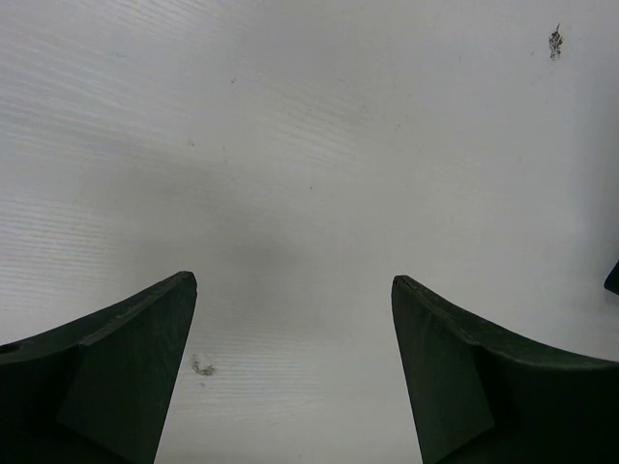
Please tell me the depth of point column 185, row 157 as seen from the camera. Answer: Roughly 0.210 m from the viewpoint.
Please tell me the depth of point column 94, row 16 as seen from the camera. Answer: Roughly 0.172 m from the viewpoint.
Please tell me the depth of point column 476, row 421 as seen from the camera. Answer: Roughly 0.076 m from the viewpoint.
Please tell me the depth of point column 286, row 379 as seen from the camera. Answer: Roughly 0.303 m from the viewpoint.
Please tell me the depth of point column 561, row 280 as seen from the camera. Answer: Roughly 0.407 m from the viewpoint.
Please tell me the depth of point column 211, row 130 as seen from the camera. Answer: Roughly 0.210 m from the viewpoint.
